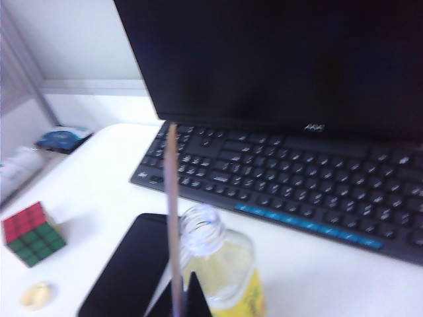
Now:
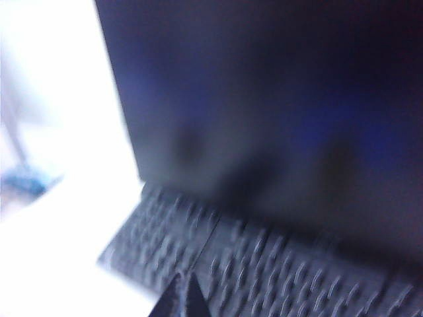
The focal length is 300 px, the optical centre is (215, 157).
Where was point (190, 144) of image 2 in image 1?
[193, 70]
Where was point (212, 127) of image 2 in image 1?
[209, 49]
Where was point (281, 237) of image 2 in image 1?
[280, 138]
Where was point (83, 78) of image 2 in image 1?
[95, 37]
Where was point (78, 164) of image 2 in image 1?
[102, 120]
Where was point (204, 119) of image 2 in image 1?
[201, 43]
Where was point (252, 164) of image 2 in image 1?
[245, 76]
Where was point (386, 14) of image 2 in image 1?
out of view
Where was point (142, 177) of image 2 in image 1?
[159, 112]
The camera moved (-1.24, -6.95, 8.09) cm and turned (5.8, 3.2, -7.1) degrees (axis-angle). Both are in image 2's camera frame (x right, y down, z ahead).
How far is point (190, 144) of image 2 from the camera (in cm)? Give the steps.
Same point in image 1: (193, 70)
Lens distortion: small
Without the rotation = (193, 70) rotated by (-5.8, -3.2, 7.1) degrees = (186, 99)
Parallax in y = 99 - 144 = -45 px
Pixels from centre = 99 - 157 = -58 px
Depth = (focal length · move down - pixels from centre · move ahead) / parallax = (300 · (-6.95) - (-58) · 8.09) / (-45) = (-2085 - (-469.22)) / (-45) = -1615.78 / (-45) = 35.9 cm
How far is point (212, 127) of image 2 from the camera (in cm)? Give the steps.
Same point in image 1: (209, 49)
Lens distortion: small
Without the rotation = (209, 49) rotated by (-5.8, -3.2, 7.1) degrees = (204, 81)
Parallax in y = 81 - 127 = -46 px
Pixels from centre = 81 - 157 = -76 px
Depth = (focal length · move down - pixels from centre · move ahead) / parallax = (300 · (-6.95) - (-76) · 8.09) / (-46) = (-2085 - (-614.84)) / (-46) = -1470.16 / (-46) = 32.0 cm
